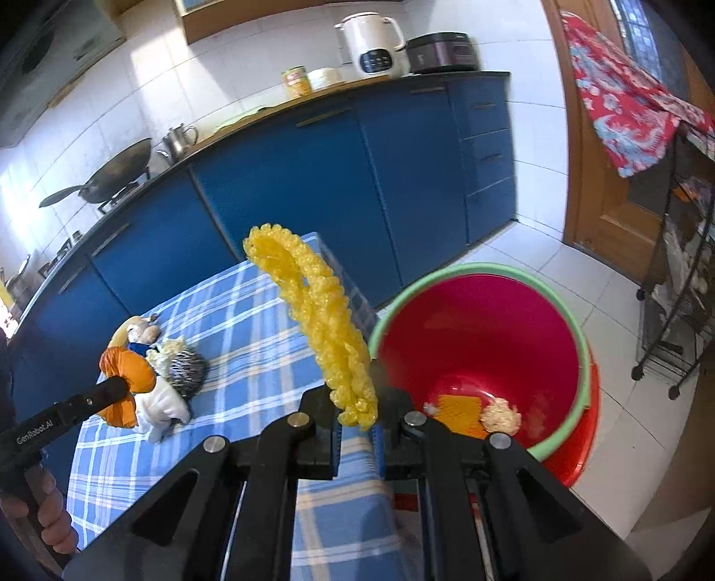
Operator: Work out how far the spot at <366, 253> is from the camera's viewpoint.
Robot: ~0.908 m
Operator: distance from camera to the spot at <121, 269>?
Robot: ~0.542 m
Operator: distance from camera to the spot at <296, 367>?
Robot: ~0.272 m
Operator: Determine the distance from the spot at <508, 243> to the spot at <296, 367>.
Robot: ~1.219 m
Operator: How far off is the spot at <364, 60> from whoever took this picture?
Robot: ~0.683 m
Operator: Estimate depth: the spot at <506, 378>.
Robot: ~0.388 m
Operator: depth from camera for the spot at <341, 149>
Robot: ~0.690 m
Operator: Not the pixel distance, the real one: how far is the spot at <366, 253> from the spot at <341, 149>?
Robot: ~0.353 m
